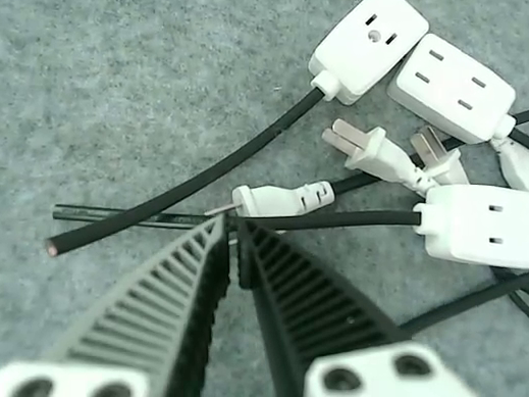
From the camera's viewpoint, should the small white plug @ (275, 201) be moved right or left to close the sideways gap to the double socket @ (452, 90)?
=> Right.
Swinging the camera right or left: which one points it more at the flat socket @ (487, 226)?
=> Right.
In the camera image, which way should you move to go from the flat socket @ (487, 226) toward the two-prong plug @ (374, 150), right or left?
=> Left.
